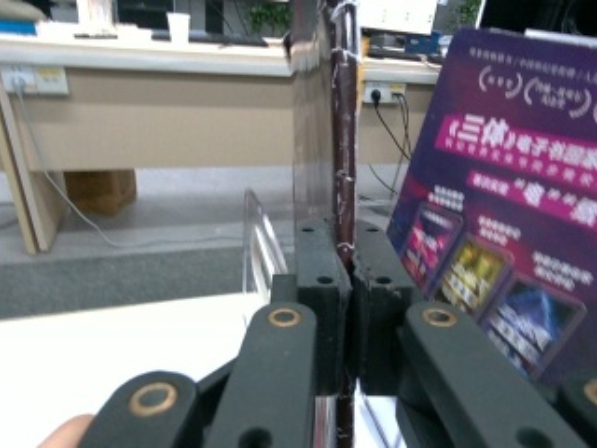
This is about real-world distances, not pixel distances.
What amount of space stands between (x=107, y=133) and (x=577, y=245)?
144.8 centimetres

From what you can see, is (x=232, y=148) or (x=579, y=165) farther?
(x=232, y=148)

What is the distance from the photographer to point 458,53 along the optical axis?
276 mm

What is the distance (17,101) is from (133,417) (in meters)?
1.528

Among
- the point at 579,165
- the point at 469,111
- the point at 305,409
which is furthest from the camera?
the point at 469,111

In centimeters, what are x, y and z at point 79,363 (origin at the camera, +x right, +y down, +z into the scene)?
(-17.6, 11.1, 32.4)

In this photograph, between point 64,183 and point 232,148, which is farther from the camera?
point 64,183

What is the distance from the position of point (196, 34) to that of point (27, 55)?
623mm

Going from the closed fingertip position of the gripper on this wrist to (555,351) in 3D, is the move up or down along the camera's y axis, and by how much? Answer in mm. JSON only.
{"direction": "down", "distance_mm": 61}

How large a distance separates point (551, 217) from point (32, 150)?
5.048 ft

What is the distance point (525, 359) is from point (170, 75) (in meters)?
1.359

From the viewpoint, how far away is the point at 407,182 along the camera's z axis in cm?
32.5

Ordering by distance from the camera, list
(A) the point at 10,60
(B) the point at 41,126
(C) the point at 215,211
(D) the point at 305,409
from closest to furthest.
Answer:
(D) the point at 305,409 < (A) the point at 10,60 < (B) the point at 41,126 < (C) the point at 215,211

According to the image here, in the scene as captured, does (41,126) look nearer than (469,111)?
No

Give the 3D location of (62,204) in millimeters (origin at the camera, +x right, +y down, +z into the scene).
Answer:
(-975, -81, 1676)

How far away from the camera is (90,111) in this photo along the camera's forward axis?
4.351 ft

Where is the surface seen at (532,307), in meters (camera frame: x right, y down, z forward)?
(0.133, 0.047, 0.227)

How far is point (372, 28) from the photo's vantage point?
173.8 cm

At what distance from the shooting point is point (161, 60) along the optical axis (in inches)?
50.85

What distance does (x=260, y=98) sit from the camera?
1.453 meters

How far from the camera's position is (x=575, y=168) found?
0.214m

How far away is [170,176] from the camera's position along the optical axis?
88.20 inches

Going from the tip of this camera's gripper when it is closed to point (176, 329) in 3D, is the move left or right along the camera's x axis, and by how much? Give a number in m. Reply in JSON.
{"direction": "left", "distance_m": 0.121}

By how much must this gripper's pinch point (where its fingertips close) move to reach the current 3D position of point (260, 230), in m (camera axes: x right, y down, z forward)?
(-0.035, -0.003, 0.140)

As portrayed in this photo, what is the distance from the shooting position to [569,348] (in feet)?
0.682

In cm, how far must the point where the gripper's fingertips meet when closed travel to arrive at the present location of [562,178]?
17.5
